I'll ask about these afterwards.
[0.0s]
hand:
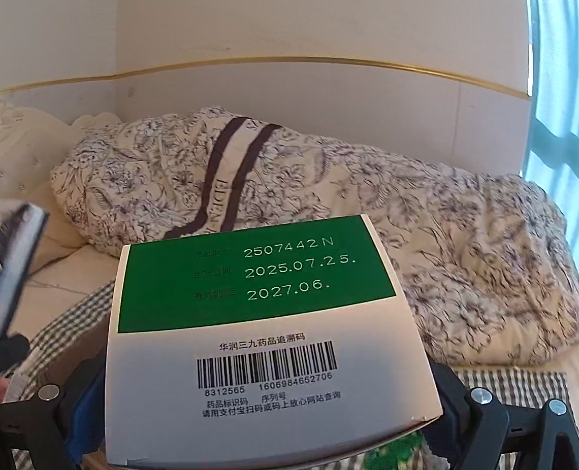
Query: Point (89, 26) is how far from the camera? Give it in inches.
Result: 45.5
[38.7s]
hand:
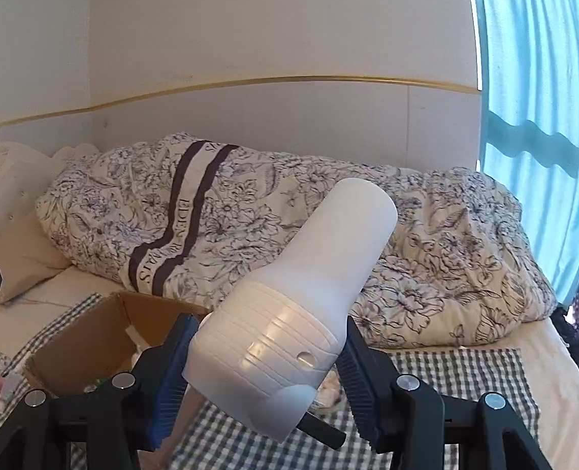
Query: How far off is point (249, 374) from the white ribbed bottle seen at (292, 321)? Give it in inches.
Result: 0.8
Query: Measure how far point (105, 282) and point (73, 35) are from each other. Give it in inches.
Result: 62.6
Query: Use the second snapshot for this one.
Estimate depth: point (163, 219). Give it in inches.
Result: 37.1
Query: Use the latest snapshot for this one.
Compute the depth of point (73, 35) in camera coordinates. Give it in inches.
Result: 49.4
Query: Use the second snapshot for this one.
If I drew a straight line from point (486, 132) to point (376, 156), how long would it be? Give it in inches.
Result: 21.4
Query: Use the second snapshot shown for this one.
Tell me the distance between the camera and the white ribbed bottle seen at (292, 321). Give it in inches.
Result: 3.4
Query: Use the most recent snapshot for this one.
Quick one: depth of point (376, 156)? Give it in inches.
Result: 49.5
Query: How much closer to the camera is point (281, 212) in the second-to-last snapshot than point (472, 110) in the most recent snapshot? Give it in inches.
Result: 10.4
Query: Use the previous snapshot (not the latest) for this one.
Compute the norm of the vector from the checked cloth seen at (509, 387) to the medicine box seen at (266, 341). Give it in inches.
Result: 23.1
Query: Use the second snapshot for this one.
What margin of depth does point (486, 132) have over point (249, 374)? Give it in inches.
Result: 42.0
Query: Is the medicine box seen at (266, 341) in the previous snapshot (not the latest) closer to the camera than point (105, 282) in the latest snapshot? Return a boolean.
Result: true
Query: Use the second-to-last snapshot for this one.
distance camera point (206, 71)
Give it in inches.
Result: 50.6
